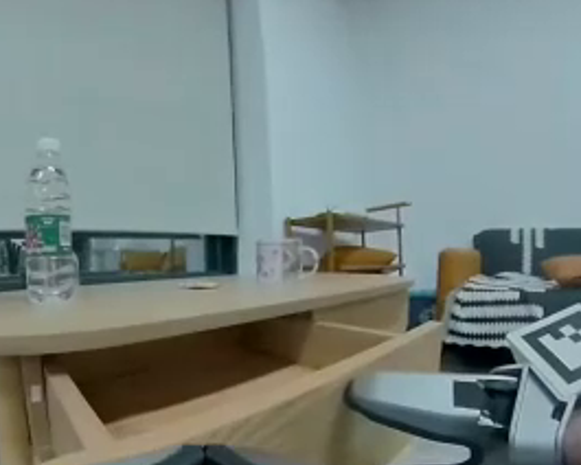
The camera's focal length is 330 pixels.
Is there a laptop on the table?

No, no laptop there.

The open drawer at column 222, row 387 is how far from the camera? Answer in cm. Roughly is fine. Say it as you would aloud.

Thirty-six centimetres.

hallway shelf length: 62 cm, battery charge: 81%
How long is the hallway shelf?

62 cm

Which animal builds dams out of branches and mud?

The beaver

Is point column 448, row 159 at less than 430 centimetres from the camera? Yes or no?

Yes.

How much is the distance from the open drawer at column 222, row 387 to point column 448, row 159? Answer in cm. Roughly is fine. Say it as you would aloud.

Two hundred sixteen centimetres.

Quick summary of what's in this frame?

A light wooden table with an open, empty-looking drawer, a plastic bottle and a mug on top, a gripper at the lower right, and a sofa with a striped throw in the background.

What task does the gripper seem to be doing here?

It looks like it's opening or closing a wooden drawer.

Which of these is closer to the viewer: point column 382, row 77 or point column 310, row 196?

Point column 310, row 196.

